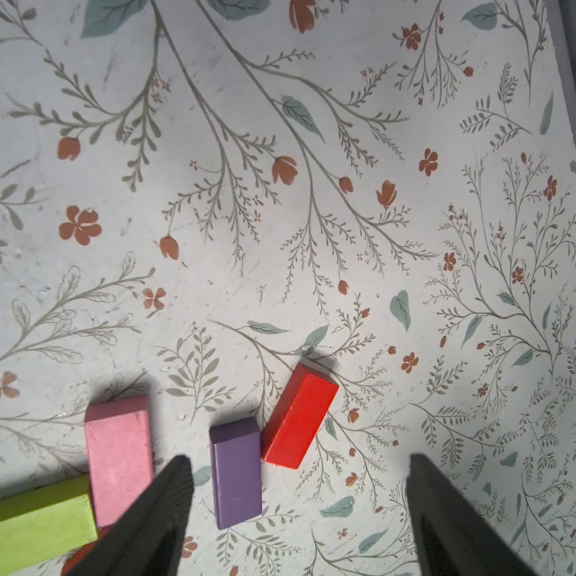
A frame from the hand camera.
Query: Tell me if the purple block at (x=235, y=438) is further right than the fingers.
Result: Nope.
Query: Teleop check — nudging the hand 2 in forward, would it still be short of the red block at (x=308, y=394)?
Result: Yep.
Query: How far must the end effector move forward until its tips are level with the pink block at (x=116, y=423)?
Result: The pink block at (x=116, y=423): 2.0 in.
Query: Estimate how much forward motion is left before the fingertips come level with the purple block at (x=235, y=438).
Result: Approximately 2.8 in.
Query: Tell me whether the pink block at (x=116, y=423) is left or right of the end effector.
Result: I'm going with left.
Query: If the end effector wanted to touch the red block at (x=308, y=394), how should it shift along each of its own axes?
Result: Using the gripper's own axes, the move from the fingertips to the red block at (x=308, y=394) is 0.3 in right, 2.4 in down and 3.7 in forward.
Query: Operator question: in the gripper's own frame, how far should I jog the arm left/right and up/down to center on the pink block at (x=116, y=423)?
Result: The sideways and vertical offset from the gripper's axis to the pink block at (x=116, y=423) is 3.5 in left and 1.6 in down.
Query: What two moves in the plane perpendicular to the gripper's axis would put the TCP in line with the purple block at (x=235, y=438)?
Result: Move the gripper 1.4 in left and 2.9 in down.
